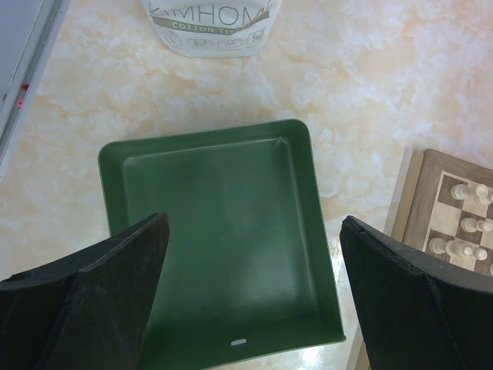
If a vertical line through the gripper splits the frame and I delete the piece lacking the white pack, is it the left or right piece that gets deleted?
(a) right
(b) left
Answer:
a
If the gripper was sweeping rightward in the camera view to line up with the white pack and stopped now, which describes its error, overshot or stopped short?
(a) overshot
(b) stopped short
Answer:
a
